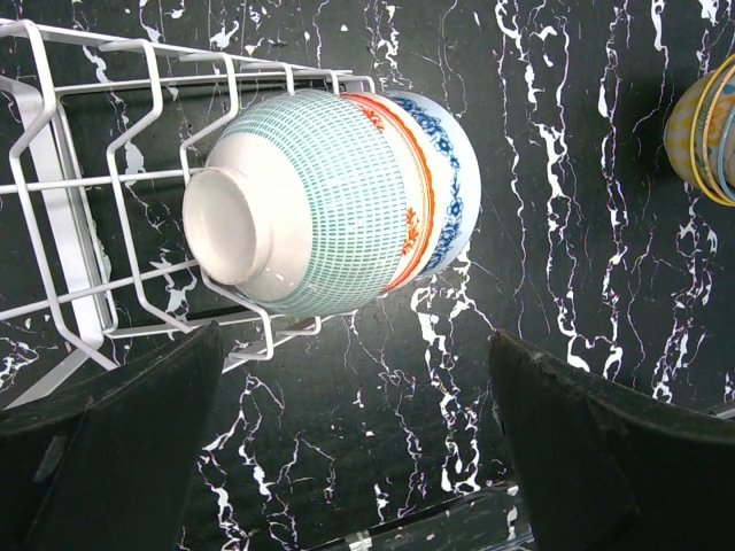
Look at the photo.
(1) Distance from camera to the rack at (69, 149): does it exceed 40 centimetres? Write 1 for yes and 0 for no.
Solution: 0
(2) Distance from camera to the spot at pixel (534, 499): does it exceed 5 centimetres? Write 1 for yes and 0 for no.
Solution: 1
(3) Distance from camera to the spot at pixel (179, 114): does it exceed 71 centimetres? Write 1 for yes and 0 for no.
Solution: 0
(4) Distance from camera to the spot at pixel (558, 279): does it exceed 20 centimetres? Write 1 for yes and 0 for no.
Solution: 1
